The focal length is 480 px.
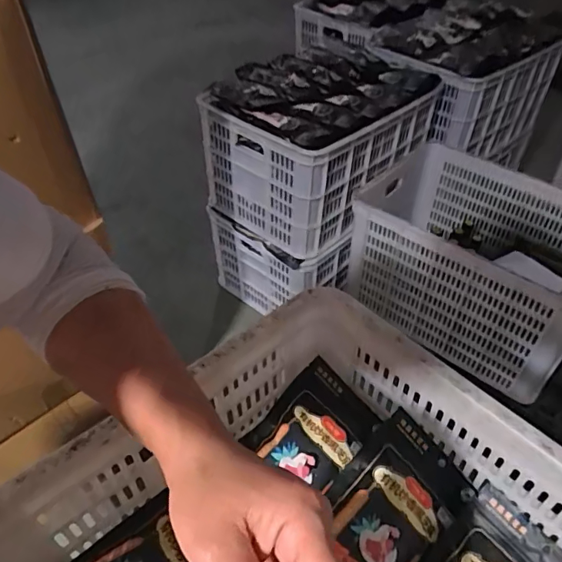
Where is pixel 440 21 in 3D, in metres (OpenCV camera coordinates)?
(0.499, -0.810, 1.503)

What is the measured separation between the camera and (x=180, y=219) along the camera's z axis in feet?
5.993

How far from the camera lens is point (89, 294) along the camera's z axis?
320 mm

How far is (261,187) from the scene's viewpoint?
1.225 metres

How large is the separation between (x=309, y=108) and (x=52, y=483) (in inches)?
37.52

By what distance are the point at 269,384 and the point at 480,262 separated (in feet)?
2.281

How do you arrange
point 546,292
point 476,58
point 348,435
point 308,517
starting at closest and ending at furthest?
point 308,517, point 348,435, point 546,292, point 476,58

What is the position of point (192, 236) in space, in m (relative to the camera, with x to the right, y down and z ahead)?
(-0.327, -0.165, 1.786)

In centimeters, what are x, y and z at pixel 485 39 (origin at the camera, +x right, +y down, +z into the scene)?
(66.0, -77.9, 155.3)

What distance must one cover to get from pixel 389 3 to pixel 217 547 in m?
1.657

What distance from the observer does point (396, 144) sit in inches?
52.82

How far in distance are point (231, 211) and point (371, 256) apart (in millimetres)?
418

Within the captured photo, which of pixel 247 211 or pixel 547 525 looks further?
pixel 247 211

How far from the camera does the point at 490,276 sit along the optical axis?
107.0cm

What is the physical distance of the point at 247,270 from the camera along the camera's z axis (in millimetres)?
1492

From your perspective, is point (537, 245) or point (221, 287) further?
point (221, 287)

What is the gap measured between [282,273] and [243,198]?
23.4 cm

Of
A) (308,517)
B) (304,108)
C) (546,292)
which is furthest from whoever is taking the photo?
(304,108)

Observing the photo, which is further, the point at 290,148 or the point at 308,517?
the point at 290,148

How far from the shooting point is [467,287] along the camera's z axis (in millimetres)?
1129

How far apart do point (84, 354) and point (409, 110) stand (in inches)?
45.84

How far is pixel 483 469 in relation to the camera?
461 mm

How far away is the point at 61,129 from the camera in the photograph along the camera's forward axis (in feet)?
2.199
